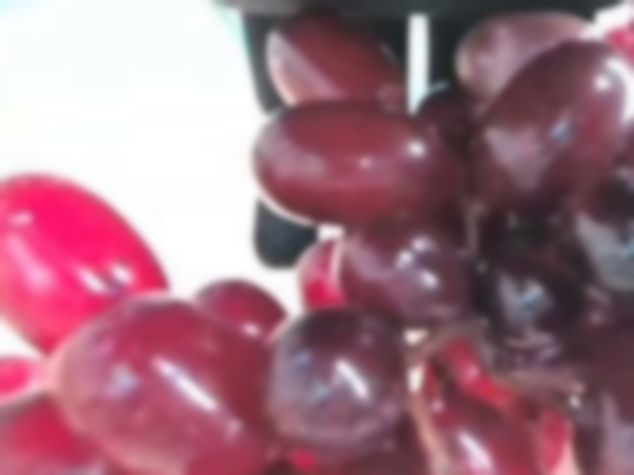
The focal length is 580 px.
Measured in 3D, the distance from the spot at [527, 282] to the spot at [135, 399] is 4.8 cm.
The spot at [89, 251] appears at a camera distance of 8.3 cm.
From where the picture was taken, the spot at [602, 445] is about 6.5 cm away.
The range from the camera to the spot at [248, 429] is 6.9 cm.
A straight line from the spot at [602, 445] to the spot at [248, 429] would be 4.1 cm long.
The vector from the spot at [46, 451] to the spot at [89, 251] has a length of 2.5 cm.
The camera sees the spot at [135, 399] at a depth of 6.8 cm.
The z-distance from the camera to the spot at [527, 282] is 7.3 cm.
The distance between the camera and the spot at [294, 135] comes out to 7.7 cm.
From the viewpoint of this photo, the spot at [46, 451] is 7.1 cm away.
